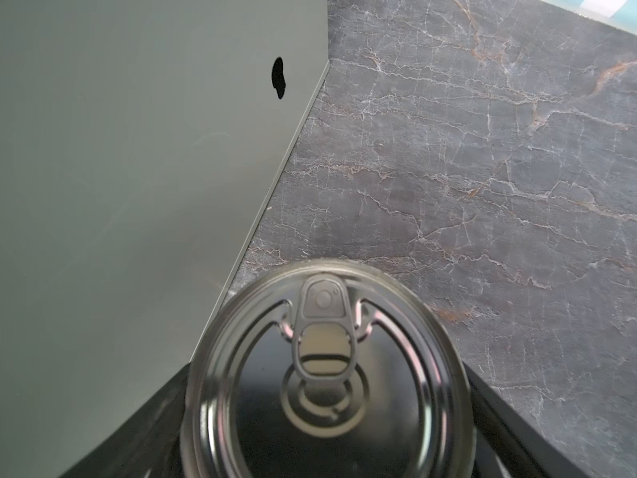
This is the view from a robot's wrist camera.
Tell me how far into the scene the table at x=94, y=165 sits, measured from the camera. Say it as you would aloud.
eight centimetres

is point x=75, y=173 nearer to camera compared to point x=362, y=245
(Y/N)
Y

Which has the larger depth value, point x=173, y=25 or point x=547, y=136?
point x=547, y=136

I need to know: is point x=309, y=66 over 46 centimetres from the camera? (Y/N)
N

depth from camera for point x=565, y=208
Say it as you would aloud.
twenty centimetres

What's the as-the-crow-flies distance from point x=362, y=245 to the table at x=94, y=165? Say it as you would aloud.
sixteen centimetres

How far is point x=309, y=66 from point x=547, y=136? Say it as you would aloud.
twenty centimetres

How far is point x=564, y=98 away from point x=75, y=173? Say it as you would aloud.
thirty-two centimetres

